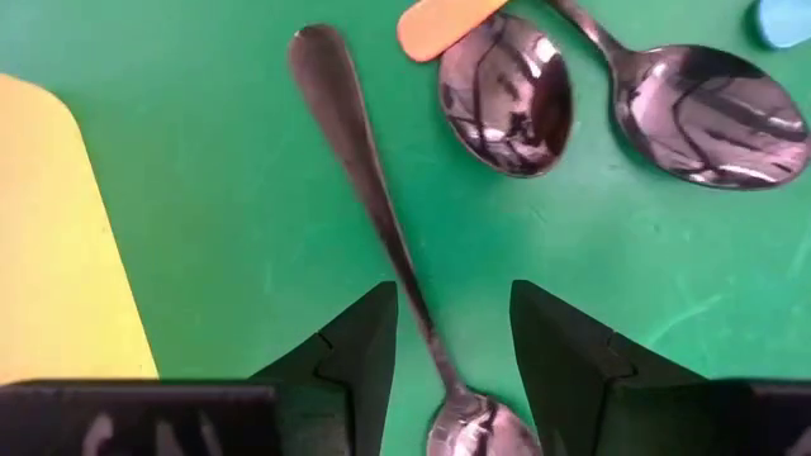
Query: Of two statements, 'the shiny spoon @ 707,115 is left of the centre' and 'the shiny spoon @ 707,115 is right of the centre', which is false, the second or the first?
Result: the first
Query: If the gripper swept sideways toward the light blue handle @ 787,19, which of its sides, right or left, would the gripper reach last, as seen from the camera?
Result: right
